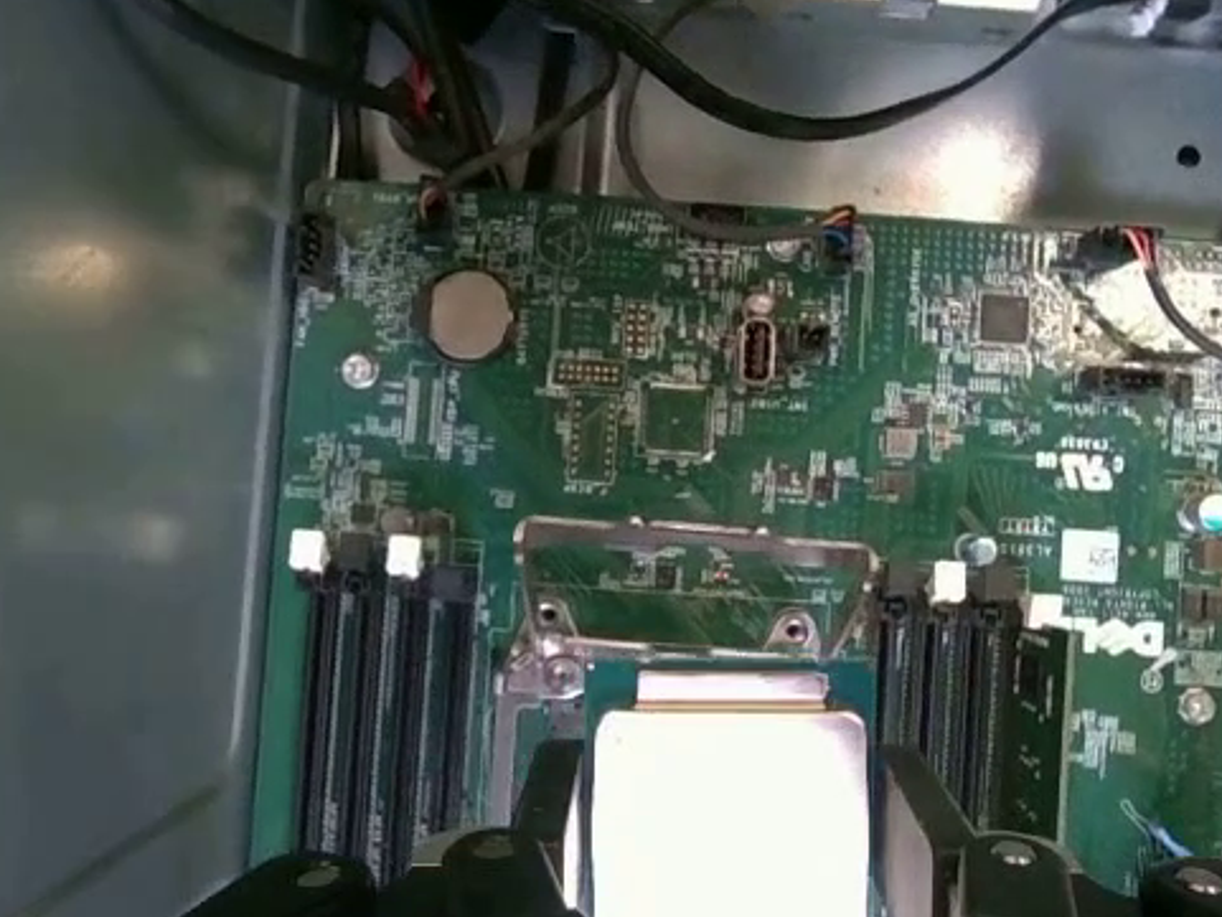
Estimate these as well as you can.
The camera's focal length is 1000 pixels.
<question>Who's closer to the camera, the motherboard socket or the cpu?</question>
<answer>cpu</answer>
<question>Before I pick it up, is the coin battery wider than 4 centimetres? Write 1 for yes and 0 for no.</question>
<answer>0</answer>
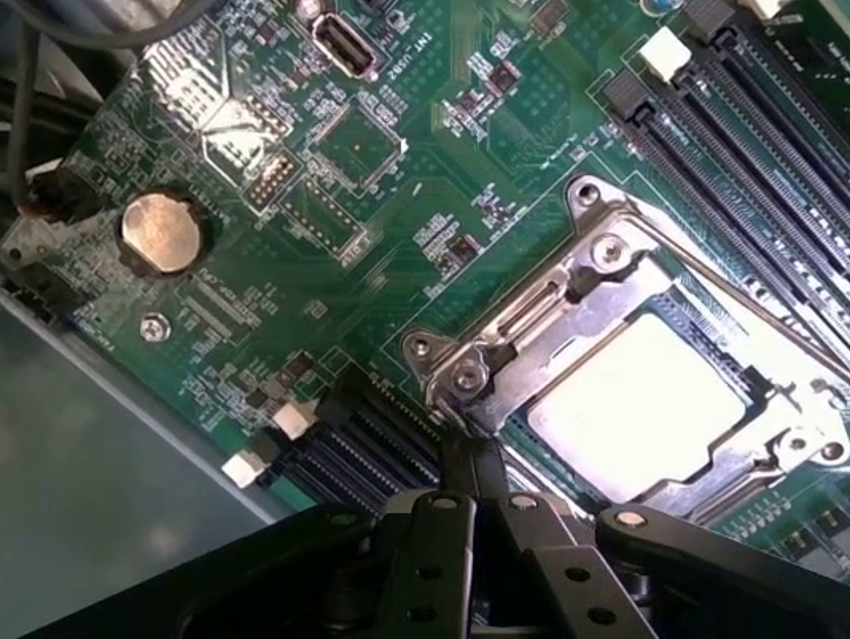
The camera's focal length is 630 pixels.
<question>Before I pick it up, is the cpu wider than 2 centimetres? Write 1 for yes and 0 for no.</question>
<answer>1</answer>
